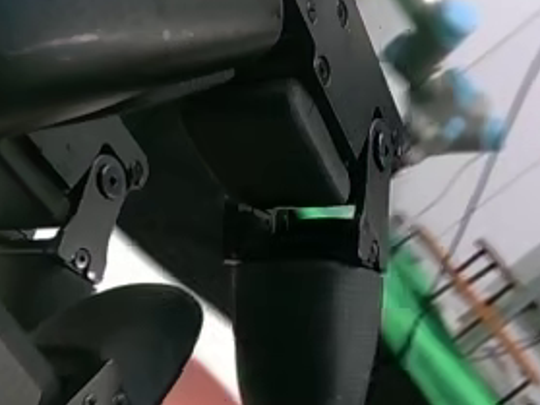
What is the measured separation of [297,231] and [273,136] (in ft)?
0.062

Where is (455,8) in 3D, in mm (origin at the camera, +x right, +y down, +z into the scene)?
(325, -337, 1348)

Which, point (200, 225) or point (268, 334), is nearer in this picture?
point (268, 334)

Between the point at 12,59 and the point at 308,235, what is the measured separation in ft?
0.253

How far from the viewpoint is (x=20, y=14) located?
64mm

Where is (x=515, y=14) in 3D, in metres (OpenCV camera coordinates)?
(0.723, -0.551, 2.260)

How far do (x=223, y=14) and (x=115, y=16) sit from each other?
1.9 cm

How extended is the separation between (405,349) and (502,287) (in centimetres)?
42.9

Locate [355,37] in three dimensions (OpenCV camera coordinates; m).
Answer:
(0.015, -0.028, 0.131)

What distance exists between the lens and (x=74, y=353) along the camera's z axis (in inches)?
4.47

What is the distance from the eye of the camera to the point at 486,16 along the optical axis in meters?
2.255

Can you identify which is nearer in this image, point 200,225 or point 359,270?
point 359,270

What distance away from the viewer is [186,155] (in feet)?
3.071

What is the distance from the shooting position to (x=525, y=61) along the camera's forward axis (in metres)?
2.324

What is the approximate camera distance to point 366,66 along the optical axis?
0.444 feet

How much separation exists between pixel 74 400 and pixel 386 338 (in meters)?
1.031

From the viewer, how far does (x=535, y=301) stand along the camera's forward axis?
5.843 feet

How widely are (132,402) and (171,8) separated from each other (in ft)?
0.208

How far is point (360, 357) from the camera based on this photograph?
0.135 metres

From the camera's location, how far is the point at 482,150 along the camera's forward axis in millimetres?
1665
